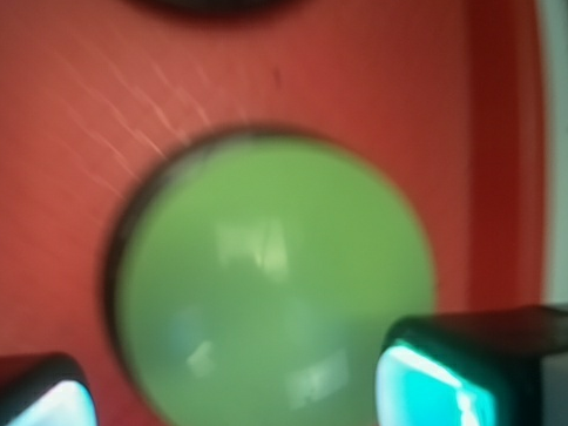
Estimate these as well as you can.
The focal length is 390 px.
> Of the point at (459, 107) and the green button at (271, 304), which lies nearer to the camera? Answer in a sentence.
The green button at (271, 304) sits closer.
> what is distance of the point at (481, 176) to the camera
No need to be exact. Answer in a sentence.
I'd say 127 millimetres.
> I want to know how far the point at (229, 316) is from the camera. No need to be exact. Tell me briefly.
76 millimetres or so.
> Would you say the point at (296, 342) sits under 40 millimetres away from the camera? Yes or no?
No
